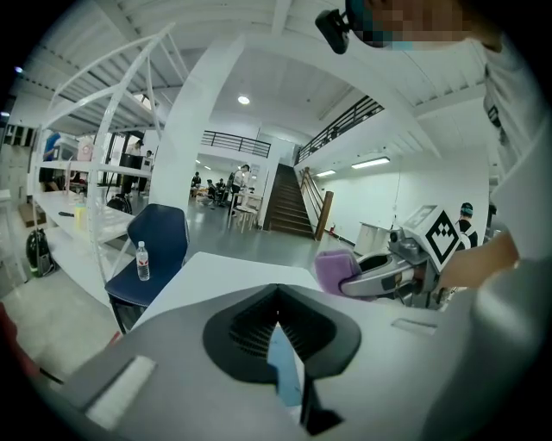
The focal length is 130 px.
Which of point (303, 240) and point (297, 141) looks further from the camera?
point (297, 141)

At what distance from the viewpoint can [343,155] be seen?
122.35 inches

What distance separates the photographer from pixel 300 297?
7.7 centimetres

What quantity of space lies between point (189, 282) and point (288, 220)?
2884mm

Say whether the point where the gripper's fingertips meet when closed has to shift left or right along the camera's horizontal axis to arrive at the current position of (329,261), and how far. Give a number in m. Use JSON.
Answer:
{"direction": "right", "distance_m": 0.068}

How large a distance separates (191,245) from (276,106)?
18.531 ft

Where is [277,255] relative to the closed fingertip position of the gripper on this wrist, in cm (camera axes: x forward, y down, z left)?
(175.4, 46.6, -1.4)

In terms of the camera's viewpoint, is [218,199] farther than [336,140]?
Yes

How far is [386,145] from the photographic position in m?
1.960

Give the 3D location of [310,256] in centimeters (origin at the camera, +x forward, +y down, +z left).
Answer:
(206.5, 60.0, -56.4)

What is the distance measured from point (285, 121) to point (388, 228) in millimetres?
5271

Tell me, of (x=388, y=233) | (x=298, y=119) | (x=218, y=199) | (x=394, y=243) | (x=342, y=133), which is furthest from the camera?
(x=298, y=119)

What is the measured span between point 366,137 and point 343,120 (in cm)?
125.7

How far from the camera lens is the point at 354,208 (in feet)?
10.621

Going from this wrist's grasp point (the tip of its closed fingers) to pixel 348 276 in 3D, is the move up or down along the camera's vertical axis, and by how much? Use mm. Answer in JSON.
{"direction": "down", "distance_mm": 24}

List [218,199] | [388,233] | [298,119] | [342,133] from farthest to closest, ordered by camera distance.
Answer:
[298,119] > [218,199] > [342,133] > [388,233]

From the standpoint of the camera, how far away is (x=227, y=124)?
15.039ft

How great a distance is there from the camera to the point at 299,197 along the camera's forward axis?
384.8cm

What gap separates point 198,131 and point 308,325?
4.002 feet

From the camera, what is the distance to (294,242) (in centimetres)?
255.1

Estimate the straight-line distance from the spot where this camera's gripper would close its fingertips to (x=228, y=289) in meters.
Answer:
0.400

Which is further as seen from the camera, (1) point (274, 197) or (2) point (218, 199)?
(2) point (218, 199)

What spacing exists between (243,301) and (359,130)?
10.504ft

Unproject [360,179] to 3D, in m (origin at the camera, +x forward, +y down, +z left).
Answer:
(3.168, -1.129, -2.370)

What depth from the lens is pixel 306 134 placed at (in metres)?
4.849

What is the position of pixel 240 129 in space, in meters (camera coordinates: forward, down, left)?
(4.735, -3.810, 1.493)

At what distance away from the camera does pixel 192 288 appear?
1.167 feet
